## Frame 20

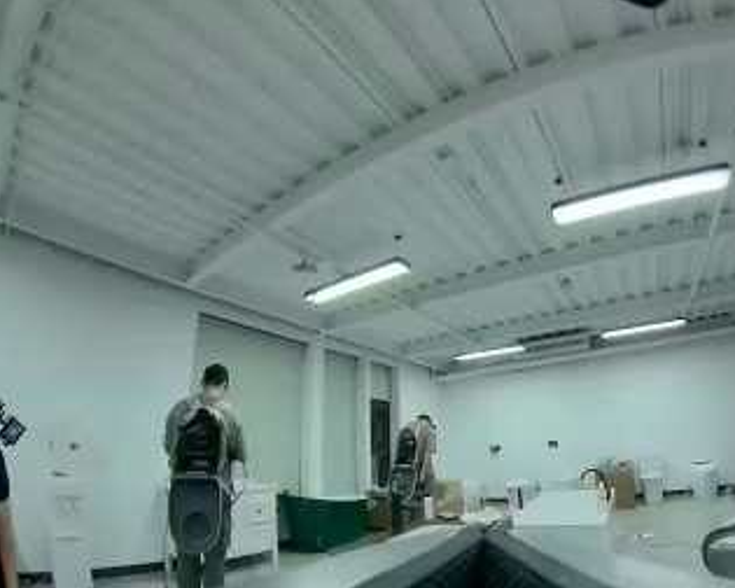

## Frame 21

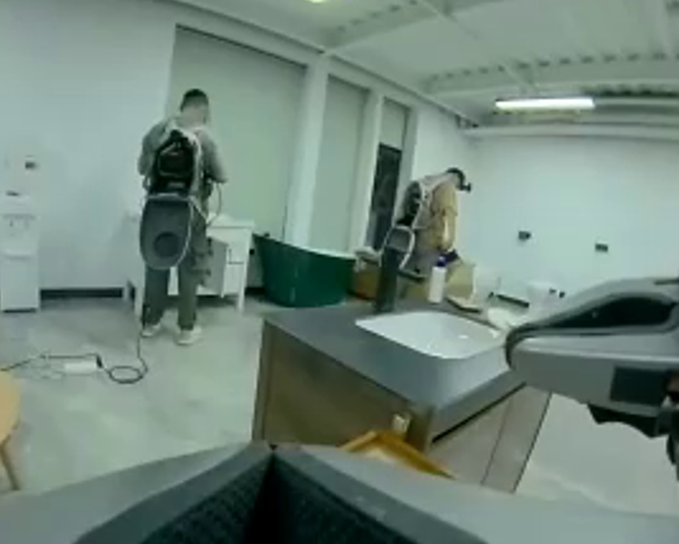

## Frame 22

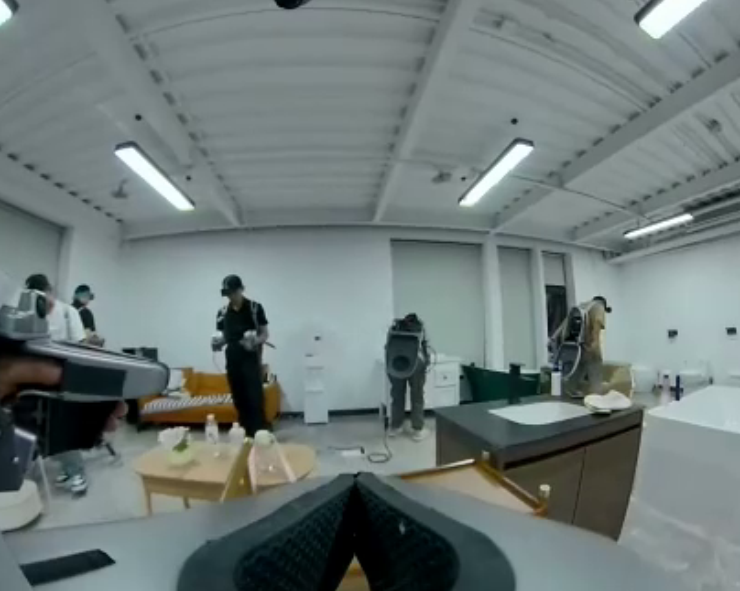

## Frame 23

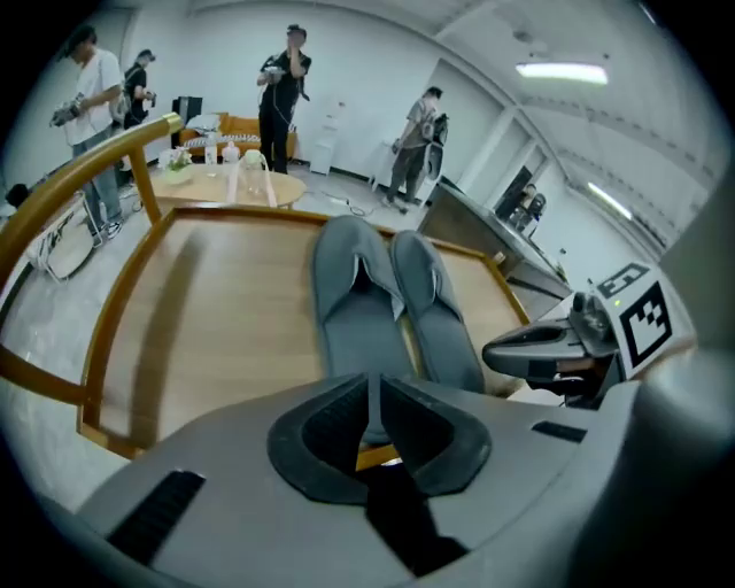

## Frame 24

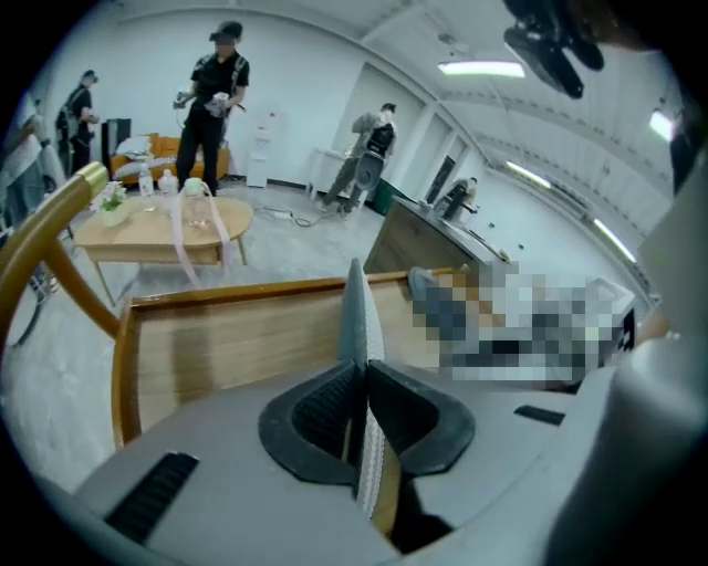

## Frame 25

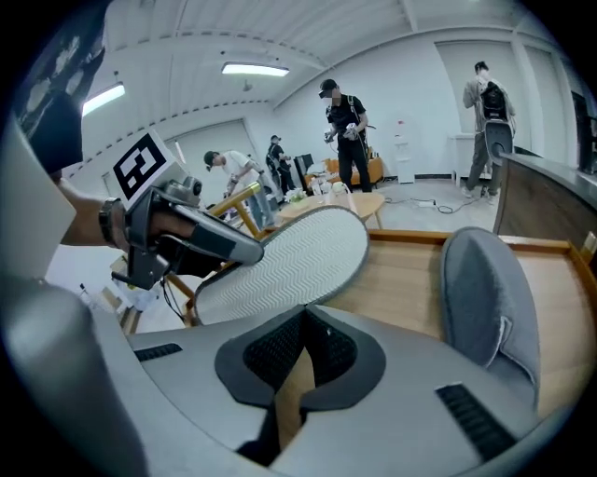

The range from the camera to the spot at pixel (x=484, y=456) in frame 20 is 16.4 ft.
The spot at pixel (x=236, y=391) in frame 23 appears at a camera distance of 0.3 ft.
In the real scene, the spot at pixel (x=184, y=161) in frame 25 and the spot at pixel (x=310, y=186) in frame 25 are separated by 9.5 ft, point to point.
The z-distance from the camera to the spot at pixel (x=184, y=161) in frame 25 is 7.3 ft.
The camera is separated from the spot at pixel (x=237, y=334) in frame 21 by 8.8 ft.
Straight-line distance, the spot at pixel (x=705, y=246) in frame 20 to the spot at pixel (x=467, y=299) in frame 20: 8.5 ft.
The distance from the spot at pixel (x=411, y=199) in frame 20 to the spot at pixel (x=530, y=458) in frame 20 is 14.1 ft.
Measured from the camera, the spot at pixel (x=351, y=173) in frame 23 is 8.6 ft away.
